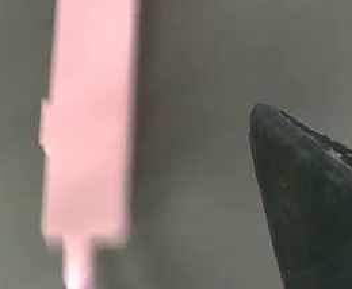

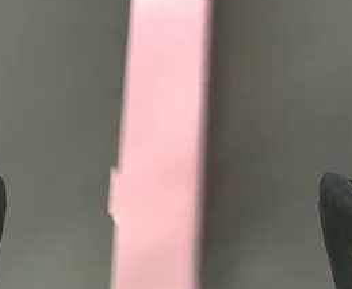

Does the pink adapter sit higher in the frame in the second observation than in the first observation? No.
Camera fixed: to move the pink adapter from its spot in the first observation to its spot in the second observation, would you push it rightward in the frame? Yes.
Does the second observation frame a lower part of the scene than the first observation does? No.
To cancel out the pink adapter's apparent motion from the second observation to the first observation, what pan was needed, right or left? Left.
